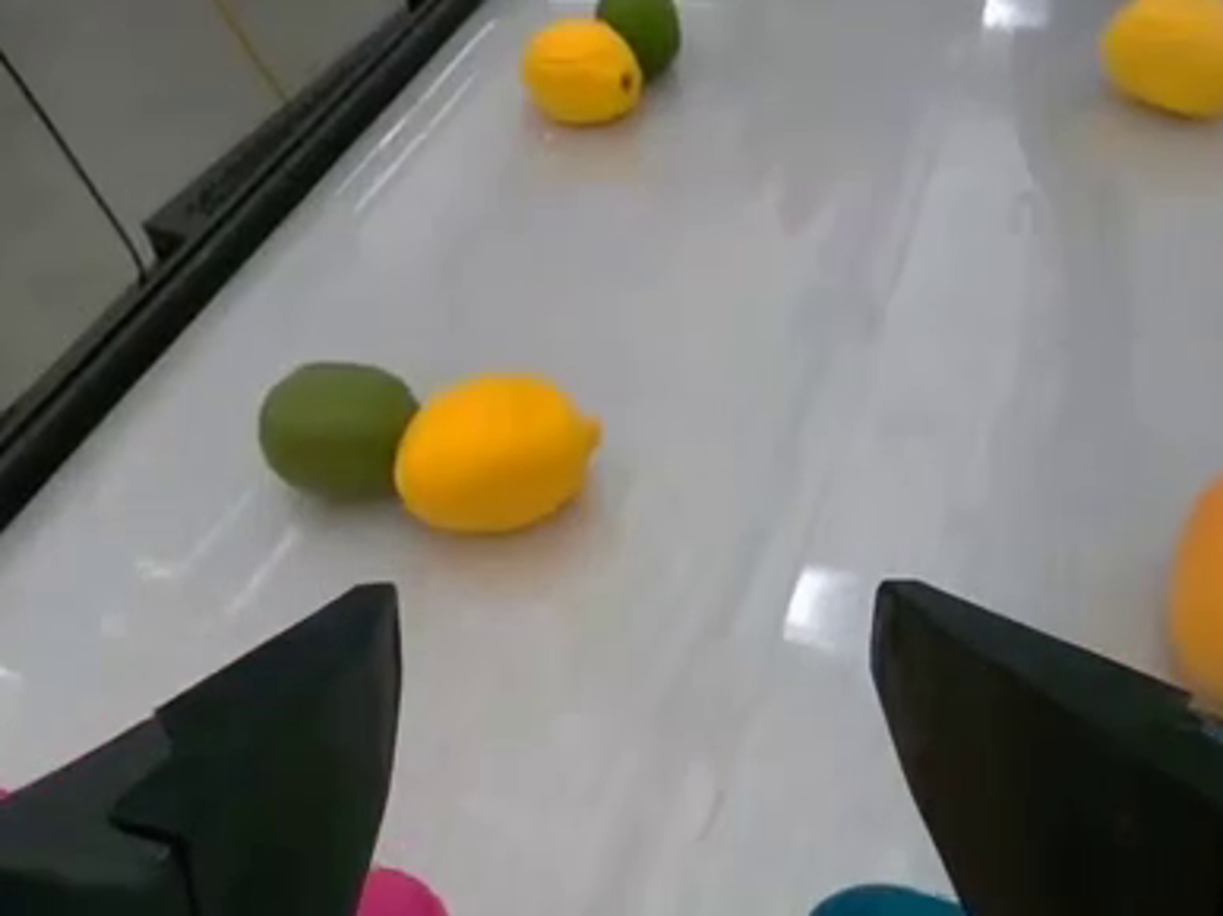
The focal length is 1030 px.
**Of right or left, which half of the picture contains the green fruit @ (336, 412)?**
left

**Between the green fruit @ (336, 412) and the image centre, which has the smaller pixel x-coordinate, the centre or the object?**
the object

